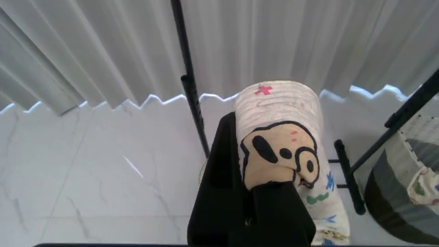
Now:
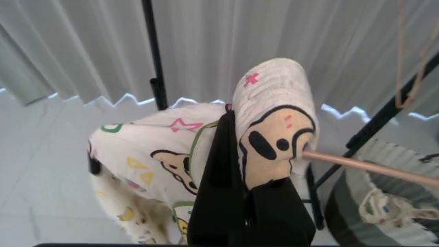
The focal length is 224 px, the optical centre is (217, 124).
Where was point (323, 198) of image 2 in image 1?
[361, 182]
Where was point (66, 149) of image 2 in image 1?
[101, 153]
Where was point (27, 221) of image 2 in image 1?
[76, 222]
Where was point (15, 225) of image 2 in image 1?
[66, 226]
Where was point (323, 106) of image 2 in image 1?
[351, 87]
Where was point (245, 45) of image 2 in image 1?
[266, 32]
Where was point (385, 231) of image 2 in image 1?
[437, 211]
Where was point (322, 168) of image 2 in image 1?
[356, 151]
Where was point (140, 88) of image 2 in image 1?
[164, 87]
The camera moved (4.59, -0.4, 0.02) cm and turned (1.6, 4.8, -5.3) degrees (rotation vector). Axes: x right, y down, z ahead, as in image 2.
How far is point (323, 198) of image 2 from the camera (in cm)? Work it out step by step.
Match in image 1: (361, 182)
Lens distortion: small
Corrected for the turn = (361, 182) rotated by (-1.6, -4.8, 5.3) degrees = (331, 198)
Disparity in x = 331 - 323 = 8 px, too small to triangulate
Depth by eye ~ 118.7 cm
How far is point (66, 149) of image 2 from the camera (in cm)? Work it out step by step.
Match in image 1: (101, 153)
Lens distortion: small
Corrected for the turn = (101, 153) rotated by (-1.6, -4.8, 5.3) degrees = (73, 149)
Disparity in x = 73 - 66 = 7 px, too small to triangulate
Depth by eye ~ 129.8 cm
